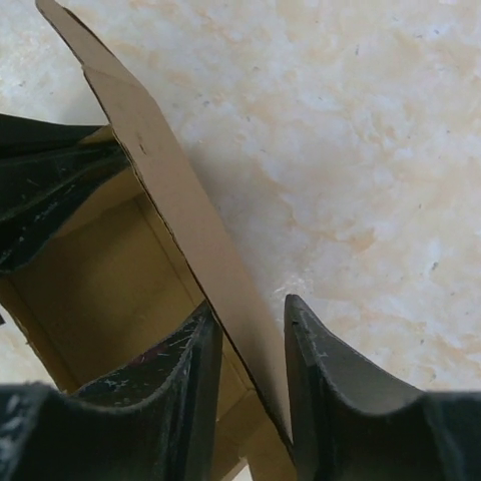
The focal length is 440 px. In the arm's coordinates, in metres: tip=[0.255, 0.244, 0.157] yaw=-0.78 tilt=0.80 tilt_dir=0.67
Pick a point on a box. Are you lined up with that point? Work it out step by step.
Box: pixel (138, 258)
Going straight down, the gripper lands at: (229, 257)
Offset right in the picture: about -0.057 m
Offset up in the picture: about 0.001 m
Picture right, in the arm's axes = (cos(yaw), sin(yaw)) = (cos(-0.78), sin(-0.78)) = (0.711, -0.703)
Picture up, in the arm's axes = (-sin(yaw), cos(yaw)) = (0.703, 0.711)
Move = offset right * picture right + offset up * picture up = -0.057 * (0.711, -0.703) + 0.001 * (0.703, 0.711) = (-0.040, 0.041) m
New position = tip + move = (0.255, 0.244) + (-0.040, 0.041) = (0.215, 0.285) m
Length of the move = sqrt((-0.040)^2 + 0.041^2) = 0.057 m
Lined up (within 0.02 m)? 0.057 >= 0.02, so no
